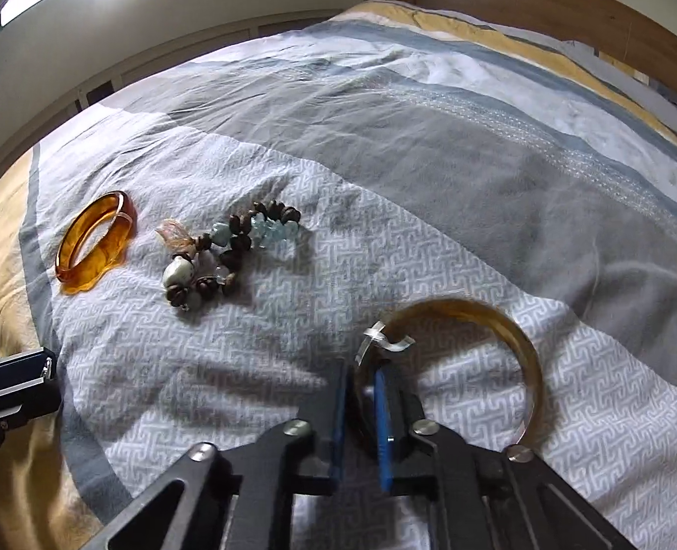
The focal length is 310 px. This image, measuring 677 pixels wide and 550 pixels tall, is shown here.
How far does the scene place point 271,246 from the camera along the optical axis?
0.144m

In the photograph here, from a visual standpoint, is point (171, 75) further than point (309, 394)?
Yes

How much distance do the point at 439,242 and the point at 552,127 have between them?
10.61 inches

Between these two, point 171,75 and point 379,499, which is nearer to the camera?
point 379,499

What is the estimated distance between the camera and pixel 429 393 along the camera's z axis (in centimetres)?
9.8

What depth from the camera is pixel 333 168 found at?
0.176 m

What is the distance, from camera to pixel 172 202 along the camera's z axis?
167mm

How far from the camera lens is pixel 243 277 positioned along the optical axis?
0.134m

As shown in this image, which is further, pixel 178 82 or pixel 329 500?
pixel 178 82

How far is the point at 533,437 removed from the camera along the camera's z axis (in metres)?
0.081

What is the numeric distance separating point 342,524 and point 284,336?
72 millimetres

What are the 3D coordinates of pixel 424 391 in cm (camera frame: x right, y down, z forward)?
(3.0, 4.1, 9.9)

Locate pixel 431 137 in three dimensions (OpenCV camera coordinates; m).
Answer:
(0.069, -0.105, 0.207)

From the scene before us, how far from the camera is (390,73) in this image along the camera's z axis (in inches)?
13.56

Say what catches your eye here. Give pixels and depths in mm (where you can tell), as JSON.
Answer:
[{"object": "metal clasp", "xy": [376, 335], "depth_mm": 111}, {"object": "amber bangle", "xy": [63, 257]}, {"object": "beaded bracelet", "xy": [219, 255]}]

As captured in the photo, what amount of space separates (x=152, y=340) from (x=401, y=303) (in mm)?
108

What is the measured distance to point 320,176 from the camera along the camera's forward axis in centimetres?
17.0
